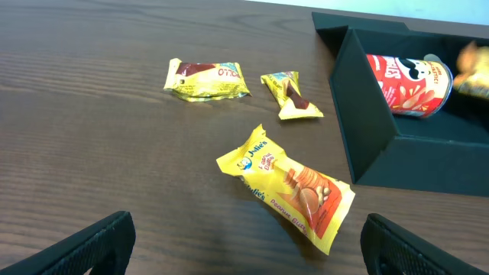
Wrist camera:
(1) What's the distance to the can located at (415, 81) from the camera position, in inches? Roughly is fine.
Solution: 11 in
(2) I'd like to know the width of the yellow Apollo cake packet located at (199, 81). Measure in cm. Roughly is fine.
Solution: 5 cm
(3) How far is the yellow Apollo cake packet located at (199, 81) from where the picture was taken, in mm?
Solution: 299 mm
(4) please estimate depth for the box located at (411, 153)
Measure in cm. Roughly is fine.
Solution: 21 cm
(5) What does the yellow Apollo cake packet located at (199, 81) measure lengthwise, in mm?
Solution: 95 mm
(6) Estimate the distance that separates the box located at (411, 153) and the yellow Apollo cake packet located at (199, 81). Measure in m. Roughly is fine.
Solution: 0.23 m
